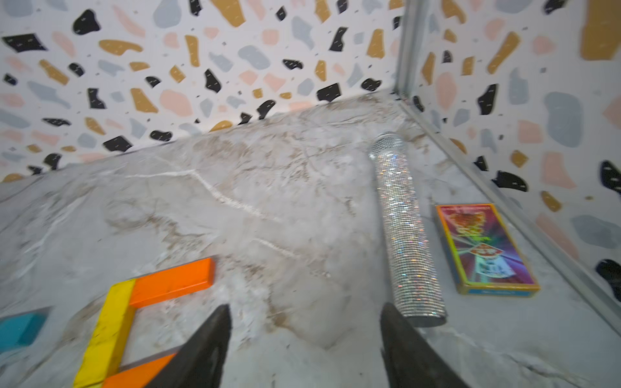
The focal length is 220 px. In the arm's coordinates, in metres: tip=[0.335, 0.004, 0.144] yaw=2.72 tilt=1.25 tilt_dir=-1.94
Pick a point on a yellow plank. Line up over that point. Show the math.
Yellow plank: at (107, 332)
Where the gripper would land: (331, 369)
Error right in the image ≈ -0.222 m
Error up in the image ≈ 0.028 m
Image right, in the arm's axes = (cos(yaw), sin(yaw)) = (cos(2.72), sin(2.72)) = (-0.912, 0.409)
Image up, in the arm's axes = (-sin(yaw), cos(yaw)) = (-0.409, -0.912)
Move = error right · image right + error up · image up = -0.222 · (-0.912, 0.409) + 0.028 · (-0.409, -0.912) = (0.191, -0.116) m
Goal = tip + move = (0.335, 0.004) + (0.191, -0.116) = (0.526, -0.112) m
Distance to move = √(0.191² + (-0.116)²) = 0.223 m
Lined up before the move (within 0.02 m)? 0.223 ≥ 0.02, so no
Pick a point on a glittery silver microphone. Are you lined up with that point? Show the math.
Glittery silver microphone: at (403, 228)
Where the gripper would land: (331, 369)
Error right in the image ≈ 0.082 m
Error up in the image ≈ 0.098 m
Image right, in the arm's axes = (cos(yaw), sin(yaw)) = (cos(2.72), sin(2.72)) = (-0.912, 0.409)
Image up, in the arm's axes = (-sin(yaw), cos(yaw)) = (-0.409, -0.912)
Move = error right · image right + error up · image up = 0.082 · (-0.912, 0.409) + 0.098 · (-0.409, -0.912) = (-0.115, -0.056) m
Goal = tip + move = (0.335, 0.004) + (-0.115, -0.056) = (0.220, -0.052) m
Distance to move = √((-0.115)² + (-0.056)²) = 0.128 m
Lined up (within 0.02 m)? 0.128 ≥ 0.02, so no
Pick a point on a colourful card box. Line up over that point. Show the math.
Colourful card box: at (484, 249)
Where the gripper would land: (331, 369)
Error right in the image ≈ 0.156 m
Error up in the image ≈ 0.082 m
Image right, in the arm's axes = (cos(yaw), sin(yaw)) = (cos(2.72), sin(2.72)) = (-0.912, 0.409)
Image up, in the arm's axes = (-sin(yaw), cos(yaw)) = (-0.409, -0.912)
Move = error right · image right + error up · image up = 0.156 · (-0.912, 0.409) + 0.082 · (-0.409, -0.912) = (-0.176, -0.011) m
Goal = tip + move = (0.335, 0.004) + (-0.176, -0.011) = (0.159, -0.007) m
Distance to move = √((-0.176)² + (-0.011)²) = 0.176 m
Lined up before the move (within 0.02 m)? 0.176 ≥ 0.02, so no
